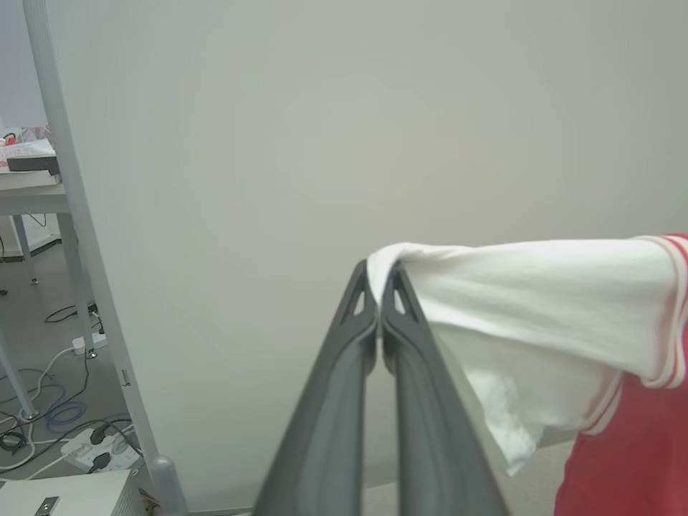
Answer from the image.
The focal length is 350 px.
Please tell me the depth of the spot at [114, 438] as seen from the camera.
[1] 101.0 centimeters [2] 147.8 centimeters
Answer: [1] 101.0 centimeters
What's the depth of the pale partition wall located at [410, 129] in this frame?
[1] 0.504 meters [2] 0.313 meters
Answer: [1] 0.504 meters
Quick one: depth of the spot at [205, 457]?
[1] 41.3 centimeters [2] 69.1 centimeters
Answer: [2] 69.1 centimeters
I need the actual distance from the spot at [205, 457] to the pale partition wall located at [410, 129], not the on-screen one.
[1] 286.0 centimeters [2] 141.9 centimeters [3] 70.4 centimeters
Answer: [3] 70.4 centimeters
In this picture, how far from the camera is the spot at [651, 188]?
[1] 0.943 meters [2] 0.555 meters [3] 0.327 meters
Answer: [2] 0.555 meters
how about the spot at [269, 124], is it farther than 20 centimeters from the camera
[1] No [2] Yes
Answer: [2] Yes
